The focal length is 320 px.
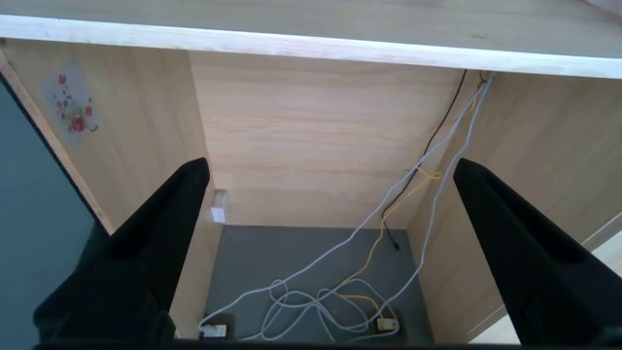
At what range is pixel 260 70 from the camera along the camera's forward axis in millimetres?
810

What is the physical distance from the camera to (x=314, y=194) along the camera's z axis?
115.8 cm

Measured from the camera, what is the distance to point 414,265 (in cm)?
122.1

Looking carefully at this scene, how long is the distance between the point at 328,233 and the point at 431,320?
464mm

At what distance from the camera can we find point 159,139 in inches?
24.40

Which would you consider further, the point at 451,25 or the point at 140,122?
the point at 140,122

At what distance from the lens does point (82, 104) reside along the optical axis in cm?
38.6

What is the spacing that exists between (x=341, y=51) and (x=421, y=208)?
101.6 cm

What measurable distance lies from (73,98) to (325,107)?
62.3 cm

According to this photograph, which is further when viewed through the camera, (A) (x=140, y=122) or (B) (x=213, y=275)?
(B) (x=213, y=275)

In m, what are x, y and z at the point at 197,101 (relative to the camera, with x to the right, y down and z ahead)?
(-0.303, -0.219, 0.853)

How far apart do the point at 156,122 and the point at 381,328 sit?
0.92 meters

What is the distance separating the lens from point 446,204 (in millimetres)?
1021

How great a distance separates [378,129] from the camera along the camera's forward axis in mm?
967

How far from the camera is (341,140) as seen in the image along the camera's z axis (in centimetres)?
98.8

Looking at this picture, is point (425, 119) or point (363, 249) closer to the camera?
point (425, 119)

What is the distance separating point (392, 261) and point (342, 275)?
0.20 metres

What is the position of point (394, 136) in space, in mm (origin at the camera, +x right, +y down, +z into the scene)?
(243, -146, 985)

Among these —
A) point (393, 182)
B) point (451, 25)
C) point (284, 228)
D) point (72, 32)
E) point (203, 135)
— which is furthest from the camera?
point (284, 228)

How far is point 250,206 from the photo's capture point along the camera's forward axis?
1182 millimetres

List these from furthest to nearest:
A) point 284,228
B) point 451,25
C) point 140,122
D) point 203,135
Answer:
point 284,228 → point 203,135 → point 140,122 → point 451,25

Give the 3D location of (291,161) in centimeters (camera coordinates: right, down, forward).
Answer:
(-7.0, -7.3, 103.6)

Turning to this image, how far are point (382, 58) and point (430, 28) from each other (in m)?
0.07
